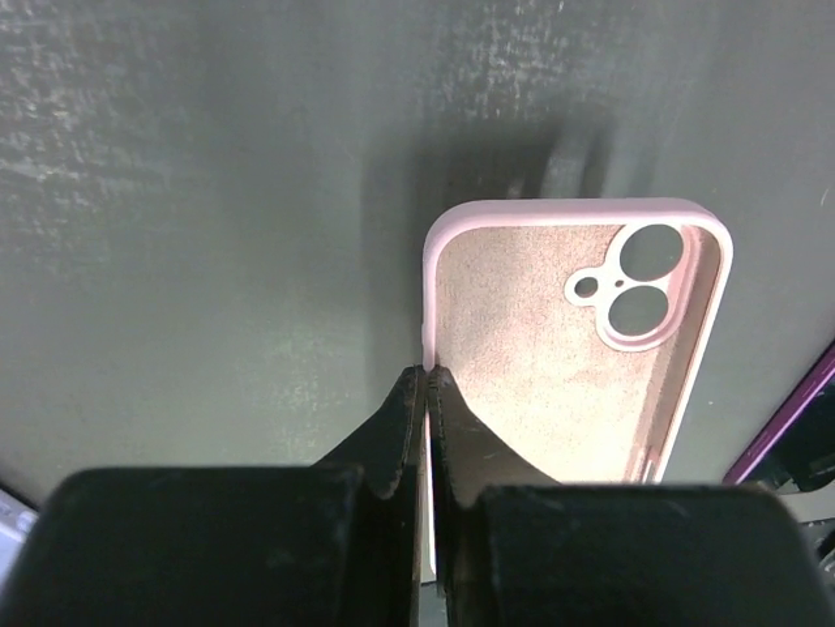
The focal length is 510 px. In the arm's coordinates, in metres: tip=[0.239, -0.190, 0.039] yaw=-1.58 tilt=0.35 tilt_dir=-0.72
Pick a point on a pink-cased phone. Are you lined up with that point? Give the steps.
Pink-cased phone: pixel (583, 388)
Going straight down, the gripper lands at: (409, 326)
Offset right in the image ≈ 0.047 m
Offset up in the image ≈ -0.007 m
Image right, in the arm's axes = (cos(yaw), sin(yaw)) = (cos(-1.58), sin(-1.58)) = (-0.009, -1.000)
Image up, in the arm's axes = (-sin(yaw), cos(yaw)) = (1.000, -0.009)
Move = offset right × image right + offset up × image up = 0.047 × (-0.009, -1.000) + (-0.007) × (1.000, -0.009) = (-0.007, -0.047) m
New position = tip + move = (0.239, -0.190) + (-0.007, -0.047) = (0.232, -0.237) m
Length of the move = √((-0.007)² + (-0.047)²) = 0.048 m
Lined up (within 0.02 m)? 0.048 ≥ 0.02, so no
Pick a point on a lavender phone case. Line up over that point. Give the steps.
Lavender phone case: pixel (810, 382)
Going straight down, the gripper lands at: (409, 326)
Offset right in the image ≈ 0.188 m
Offset up in the image ≈ -0.061 m
Image right, in the arm's axes = (cos(yaw), sin(yaw)) = (cos(-1.58), sin(-1.58)) = (-0.009, -1.000)
Image up, in the arm's axes = (-sin(yaw), cos(yaw)) = (1.000, -0.009)
Move = offset right × image right + offset up × image up = 0.188 × (-0.009, -1.000) + (-0.061) × (1.000, -0.009) = (-0.063, -0.187) m
New position = tip + move = (0.239, -0.190) + (-0.063, -0.187) = (0.176, -0.377) m
Length of the move = √((-0.063)² + (-0.187)²) = 0.197 m
Lined up before moving (within 0.02 m)? 0.197 ≥ 0.02, so no
